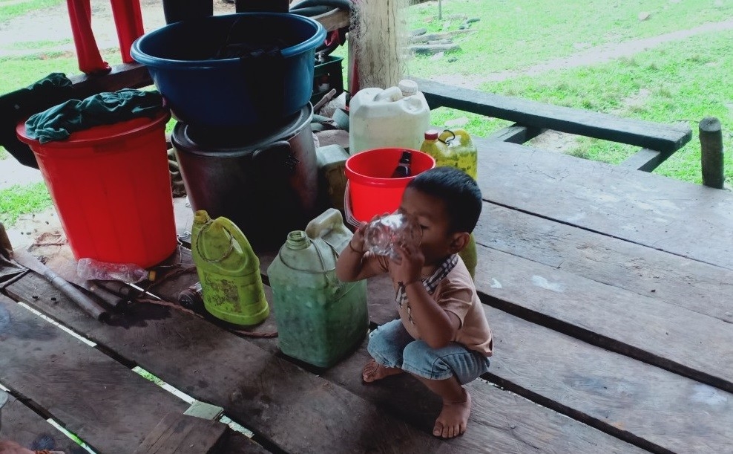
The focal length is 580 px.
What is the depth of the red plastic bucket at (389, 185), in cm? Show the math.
Edge pixels: (345, 165), (435, 165)
Real size ≈ 35.7 cm
Apparent size = 435 − 345 = 90 px
Distance from the camera = focal length × real size ÷ apparent size = 580 × 35.7 ÷ 90 = 230.1 cm
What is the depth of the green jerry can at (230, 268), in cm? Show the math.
Edge pixels: (205, 210), (230, 323)
Real size ≈ 39.4 cm
Apparent size = √((230 − 205)² + (323 − 210)²) = 116 px
Distance from the camera = focal length × real size ÷ apparent size = 580 × 39.4 ÷ 116 = 197.0 cm
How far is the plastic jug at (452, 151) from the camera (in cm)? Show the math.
Edge pixels: (420, 149), (476, 149)
Real size ≈ 24.1 cm
Apparent size = 476 − 420 = 56 px
Distance from the camera = focal length × real size ÷ apparent size = 580 × 24.1 ÷ 56 = 249.6 cm
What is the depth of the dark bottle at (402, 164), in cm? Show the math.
Edge pixels: (410, 151), (398, 178)
Real size ≈ 11.7 cm
Apparent size = √((410 − 398)² + (178 − 151)²) = 30 px
Distance from the camera = focal length × real size ÷ apparent size = 580 × 11.7 ÷ 30 = 226.2 cm
